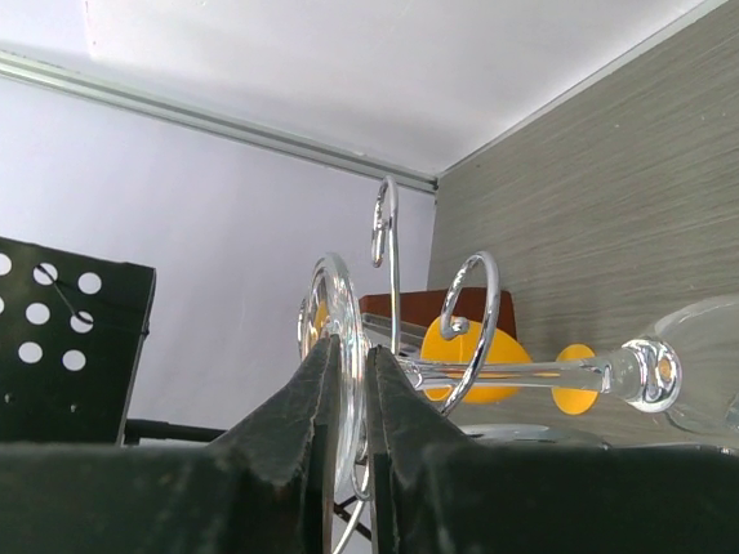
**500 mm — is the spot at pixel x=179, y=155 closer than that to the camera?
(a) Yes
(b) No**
(b) No

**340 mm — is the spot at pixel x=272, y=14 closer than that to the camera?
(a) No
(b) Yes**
(a) No

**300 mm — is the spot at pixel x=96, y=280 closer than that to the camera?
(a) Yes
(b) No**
(b) No

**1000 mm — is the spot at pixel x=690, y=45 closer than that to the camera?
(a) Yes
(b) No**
(a) Yes

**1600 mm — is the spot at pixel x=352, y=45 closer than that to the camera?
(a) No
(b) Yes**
(b) Yes

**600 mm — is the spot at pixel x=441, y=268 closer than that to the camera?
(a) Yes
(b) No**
(b) No

